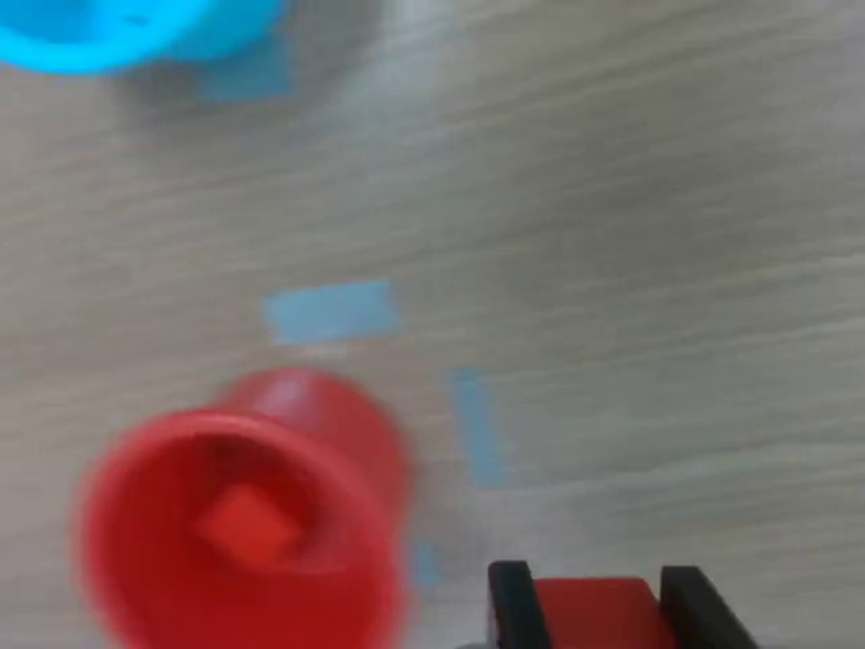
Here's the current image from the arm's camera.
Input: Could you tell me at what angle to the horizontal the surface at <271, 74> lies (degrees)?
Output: 1 deg
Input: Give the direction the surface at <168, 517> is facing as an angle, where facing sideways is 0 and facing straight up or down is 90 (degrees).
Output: 4 deg
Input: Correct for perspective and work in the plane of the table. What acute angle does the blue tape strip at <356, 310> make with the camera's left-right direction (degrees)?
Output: 8 deg
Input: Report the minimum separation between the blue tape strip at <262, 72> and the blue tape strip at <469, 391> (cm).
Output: 10.7 cm
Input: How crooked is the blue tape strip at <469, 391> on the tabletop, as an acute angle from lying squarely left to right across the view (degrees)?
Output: 78 deg
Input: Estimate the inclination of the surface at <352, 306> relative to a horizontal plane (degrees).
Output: 0 deg
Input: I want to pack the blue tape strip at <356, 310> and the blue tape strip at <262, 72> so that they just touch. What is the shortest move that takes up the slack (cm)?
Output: 6.4 cm
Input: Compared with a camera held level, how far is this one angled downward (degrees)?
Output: 74 deg
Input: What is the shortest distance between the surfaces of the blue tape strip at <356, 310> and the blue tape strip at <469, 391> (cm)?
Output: 2.4 cm
